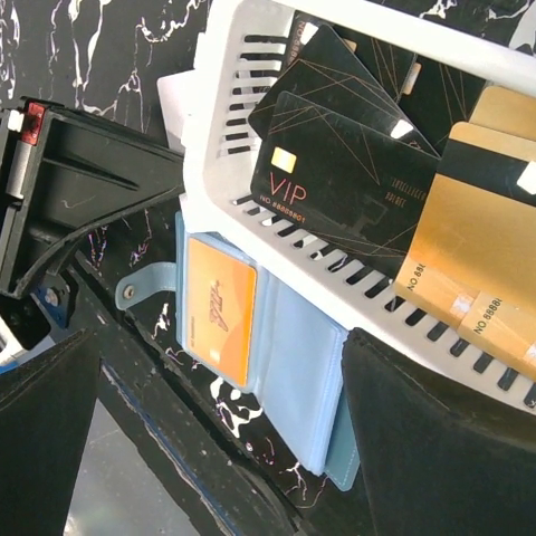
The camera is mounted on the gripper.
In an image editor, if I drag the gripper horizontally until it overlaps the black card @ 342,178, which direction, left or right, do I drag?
Right

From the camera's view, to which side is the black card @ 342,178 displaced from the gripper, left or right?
Right

